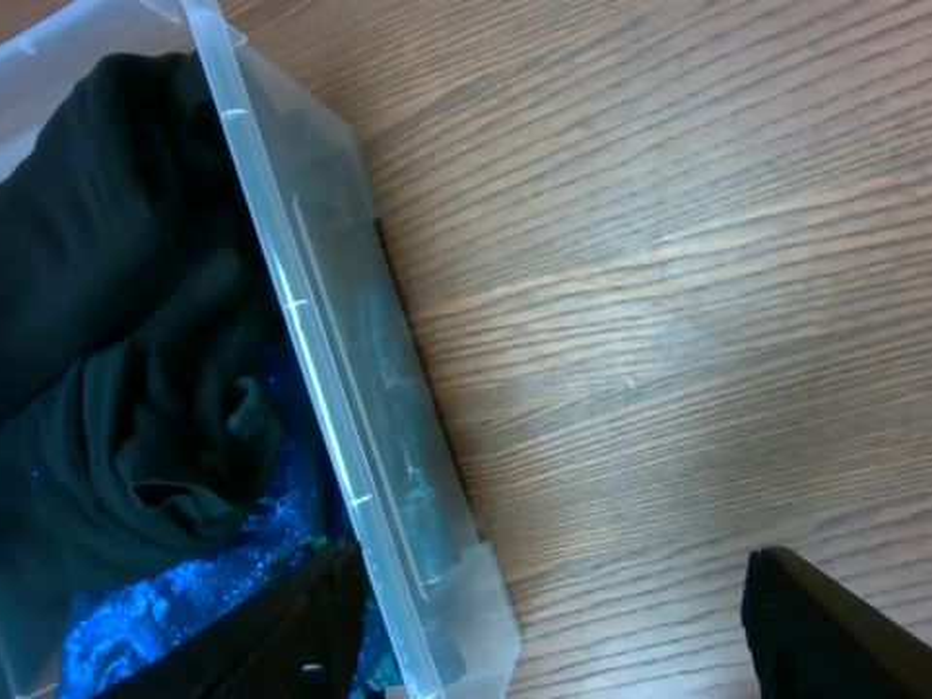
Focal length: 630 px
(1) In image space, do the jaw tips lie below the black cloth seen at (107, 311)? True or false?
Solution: True.
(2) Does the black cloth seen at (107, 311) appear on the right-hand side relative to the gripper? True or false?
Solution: False.
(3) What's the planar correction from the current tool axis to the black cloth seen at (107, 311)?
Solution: Go 188 mm left and 24 mm down.
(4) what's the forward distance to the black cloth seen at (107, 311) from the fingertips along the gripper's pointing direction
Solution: It's 171 mm.
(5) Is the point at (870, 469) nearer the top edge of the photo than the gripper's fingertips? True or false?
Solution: True.
